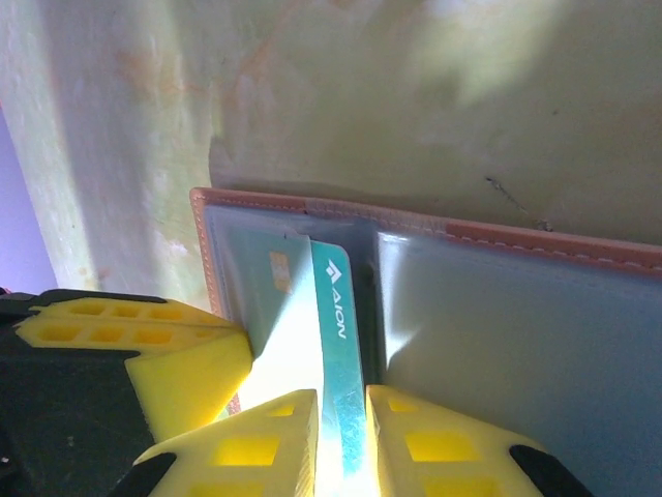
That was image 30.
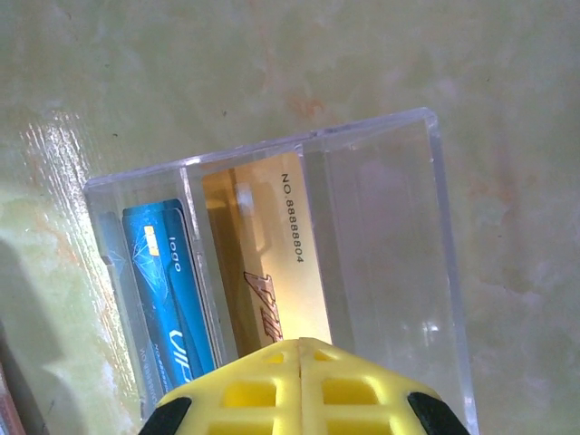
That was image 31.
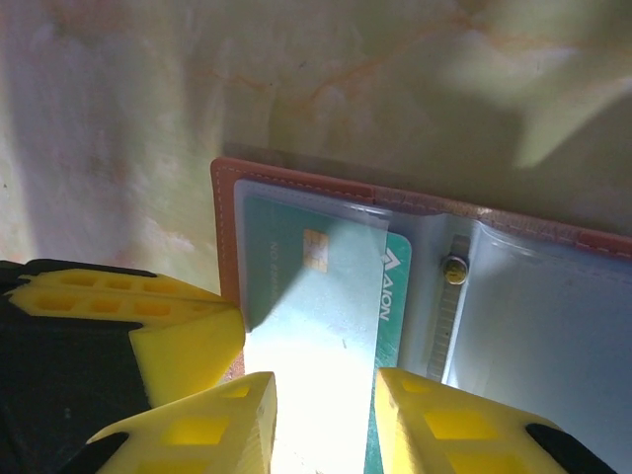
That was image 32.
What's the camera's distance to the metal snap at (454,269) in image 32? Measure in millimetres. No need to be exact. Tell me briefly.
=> Depth: 89 mm.
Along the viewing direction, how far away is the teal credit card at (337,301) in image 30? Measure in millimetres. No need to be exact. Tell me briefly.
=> About 93 mm from the camera.
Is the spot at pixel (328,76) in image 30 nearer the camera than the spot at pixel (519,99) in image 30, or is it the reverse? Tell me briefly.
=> The spot at pixel (519,99) in image 30, it seems.
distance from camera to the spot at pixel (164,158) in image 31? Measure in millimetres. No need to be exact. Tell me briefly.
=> Depth: 150 mm.
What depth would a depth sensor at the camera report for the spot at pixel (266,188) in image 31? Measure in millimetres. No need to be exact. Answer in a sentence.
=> The depth is 106 mm.
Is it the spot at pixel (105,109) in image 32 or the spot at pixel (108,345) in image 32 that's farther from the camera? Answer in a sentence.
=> The spot at pixel (105,109) in image 32 is further.
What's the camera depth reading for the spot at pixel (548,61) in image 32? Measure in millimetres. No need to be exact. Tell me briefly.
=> About 70 mm from the camera.
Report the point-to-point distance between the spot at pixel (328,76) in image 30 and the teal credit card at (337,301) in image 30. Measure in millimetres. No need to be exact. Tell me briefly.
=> Looks like 52 mm.
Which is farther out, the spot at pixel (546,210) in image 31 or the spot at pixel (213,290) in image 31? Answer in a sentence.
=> It's the spot at pixel (546,210) in image 31.
